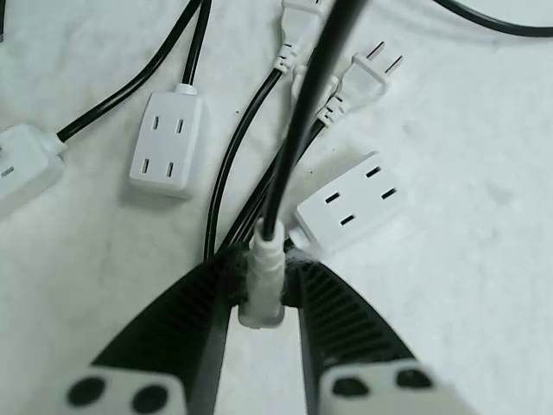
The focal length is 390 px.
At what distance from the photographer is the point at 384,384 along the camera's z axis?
0.074 metres

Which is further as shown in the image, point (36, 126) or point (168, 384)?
point (36, 126)

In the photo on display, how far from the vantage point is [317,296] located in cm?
11.1

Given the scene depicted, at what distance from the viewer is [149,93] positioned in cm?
21.3

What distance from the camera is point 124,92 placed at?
0.211 meters

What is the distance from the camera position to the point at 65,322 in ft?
0.618

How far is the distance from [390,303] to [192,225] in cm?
10.1

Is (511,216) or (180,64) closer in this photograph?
(511,216)

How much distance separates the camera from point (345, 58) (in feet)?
0.695

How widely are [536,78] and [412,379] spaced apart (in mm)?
193

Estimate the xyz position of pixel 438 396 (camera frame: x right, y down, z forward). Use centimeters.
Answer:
(3.0, 3.5, 7.2)

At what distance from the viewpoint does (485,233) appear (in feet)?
0.607

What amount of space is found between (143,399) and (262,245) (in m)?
0.052

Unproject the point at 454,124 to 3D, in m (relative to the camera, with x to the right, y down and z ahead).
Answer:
(0.093, -0.039, 0.199)

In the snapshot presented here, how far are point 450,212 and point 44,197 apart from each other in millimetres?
204

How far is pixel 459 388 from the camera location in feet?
0.556

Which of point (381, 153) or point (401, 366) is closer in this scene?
point (401, 366)

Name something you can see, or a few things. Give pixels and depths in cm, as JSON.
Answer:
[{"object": "white plug", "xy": [262, 294], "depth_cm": 12.3}]
